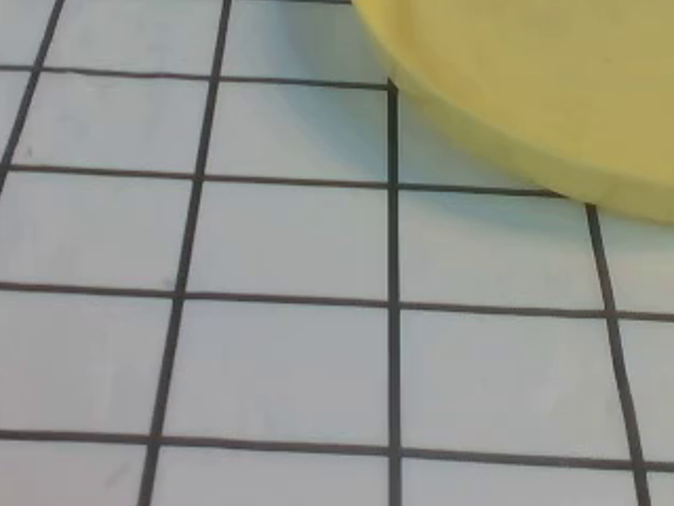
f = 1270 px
Operator: Can you tell me which is farther away, the spot at (298,100) or the spot at (576,304)?
Robot: spot at (298,100)
Operator: What's the distance to the spot at (327,416) from the camera position? I need it in cm.
Robot: 26.0
Operator: I want to know how far the spot at (418,289) is from the camera. I need it in cm.
Robot: 28.5
Operator: how far away is the spot at (392,241) from the camera in this shot
I need it in cm.
Robot: 29.5
Operator: Could you work out the distance between the spot at (392,241) and the spot at (298,100)? I need it in cm.
Robot: 5.7
Operator: Looking at this photo, what's the depth of the spot at (177,45)? I need it in cm.
Robot: 34.7
